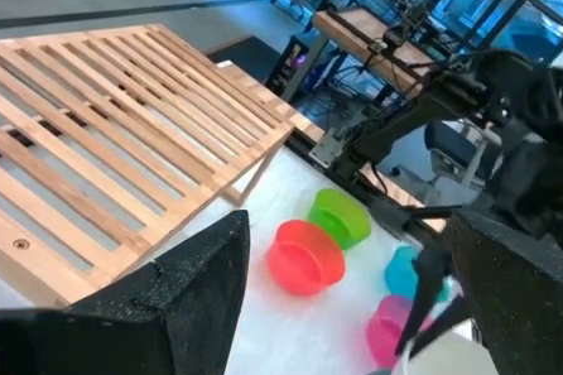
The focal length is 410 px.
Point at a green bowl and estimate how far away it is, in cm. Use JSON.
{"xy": [337, 212], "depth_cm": 76.1}
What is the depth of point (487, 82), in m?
0.522
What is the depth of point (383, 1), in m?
4.444
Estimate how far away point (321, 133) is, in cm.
104.3
